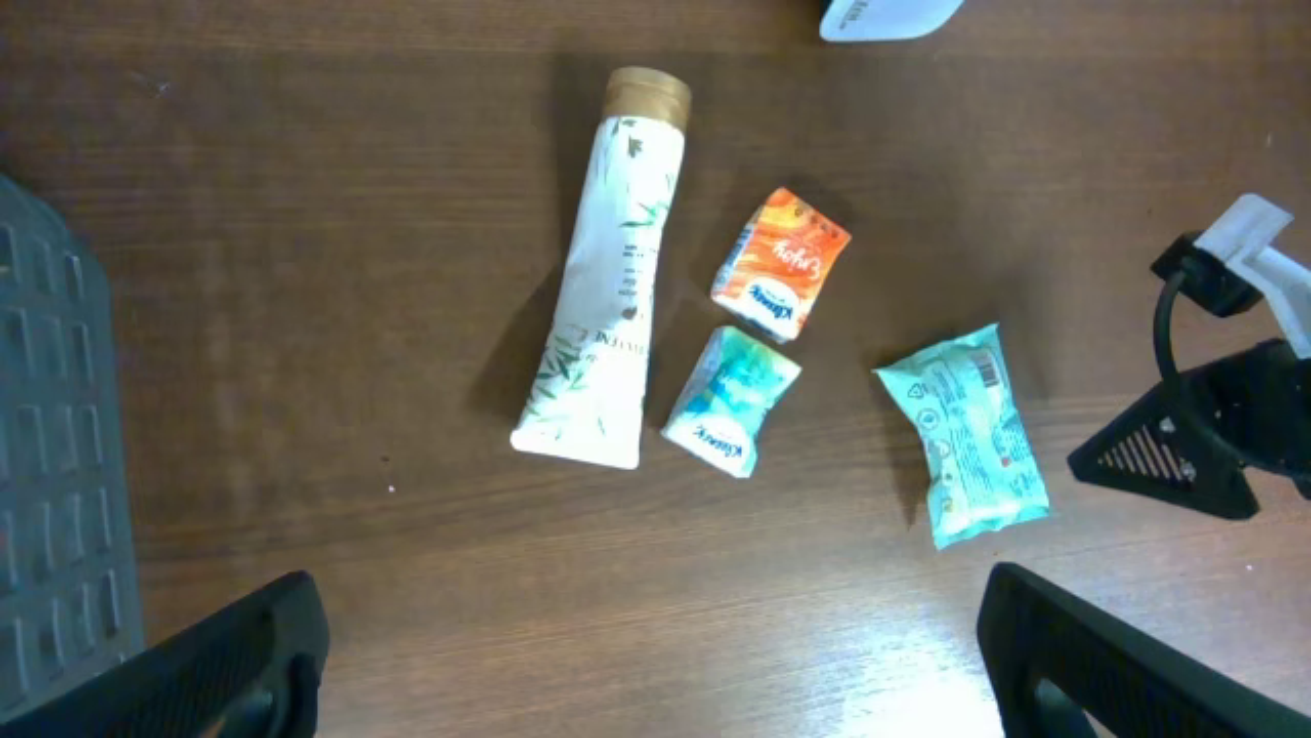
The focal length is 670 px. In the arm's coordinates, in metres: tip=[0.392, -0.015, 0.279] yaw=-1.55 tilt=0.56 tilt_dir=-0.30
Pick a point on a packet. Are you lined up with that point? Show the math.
Packet: at (949, 386)
Spot straight below the gripper: (555, 467)
Gap right in the picture ≈ 0.231 m
Gap up in the picture ≈ 0.048 m
Picture right, in the arm's axes = (cos(yaw), sin(yaw)) = (cos(-1.55), sin(-1.55)) = (0.021, -1.000)
Picture up, in the arm's axes = (-sin(yaw), cos(yaw)) = (1.000, 0.021)
Move = gap right × picture right + gap up × picture up = 0.231 × (0.021, -1.000) + 0.048 × (1.000, 0.021) = (0.053, -0.230) m
Target = tip + move = (0.392, -0.015) + (0.053, -0.230) = (0.445, -0.245) m
Distance to move = √(0.053² + (-0.230)²) = 0.236 m
Lined up (within 0.02 m)? 0.236 ≥ 0.02, so no
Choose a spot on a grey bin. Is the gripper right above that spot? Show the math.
Grey bin: at (70, 601)
Spot straight below the gripper: (555, 467)
Gap right in the picture ≈ -0.195 m
Gap up in the picture ≈ -0.048 m
Picture right, in the arm's axes = (cos(yaw), sin(yaw)) = (cos(-1.55), sin(-1.55)) = (0.021, -1.000)
Picture up, in the arm's axes = (-sin(yaw), cos(yaw)) = (1.000, 0.021)
Move = gap right × picture right + gap up × picture up = -0.195 × (0.021, -1.000) + (-0.048) × (1.000, 0.021) = (-0.052, 0.194) m
Target = tip + move = (0.392, -0.015) + (-0.052, 0.194) = (0.340, 0.179) m
Distance to move = √((-0.052)² + 0.194²) = 0.201 m
Lined up (within 0.02 m)? 0.201 ≥ 0.02, so no
